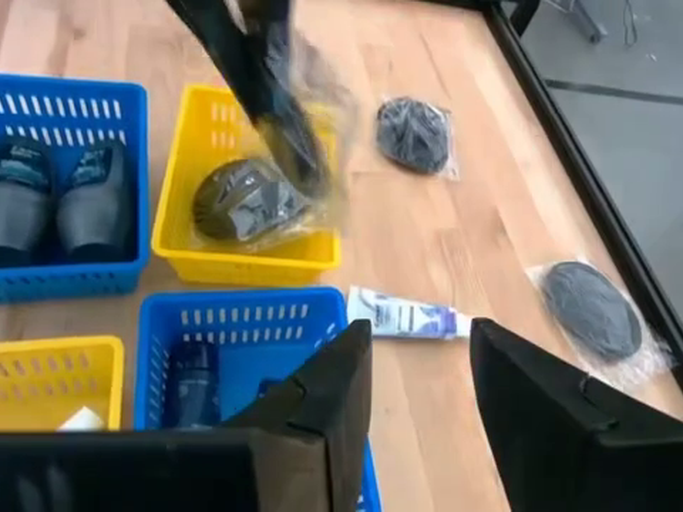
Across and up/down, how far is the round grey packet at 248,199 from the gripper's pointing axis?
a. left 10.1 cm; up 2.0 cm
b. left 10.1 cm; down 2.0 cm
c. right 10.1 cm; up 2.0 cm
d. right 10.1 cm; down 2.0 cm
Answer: b.
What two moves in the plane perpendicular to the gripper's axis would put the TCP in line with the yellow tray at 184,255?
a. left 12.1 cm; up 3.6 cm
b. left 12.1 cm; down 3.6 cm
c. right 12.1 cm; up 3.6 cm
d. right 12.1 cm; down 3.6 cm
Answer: b.
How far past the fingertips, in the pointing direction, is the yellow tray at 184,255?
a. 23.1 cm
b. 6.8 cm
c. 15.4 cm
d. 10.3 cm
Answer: c.
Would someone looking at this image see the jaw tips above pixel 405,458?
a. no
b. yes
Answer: b.
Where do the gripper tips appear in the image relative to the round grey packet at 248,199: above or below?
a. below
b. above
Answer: a.
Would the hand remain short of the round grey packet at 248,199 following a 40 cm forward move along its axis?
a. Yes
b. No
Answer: b.
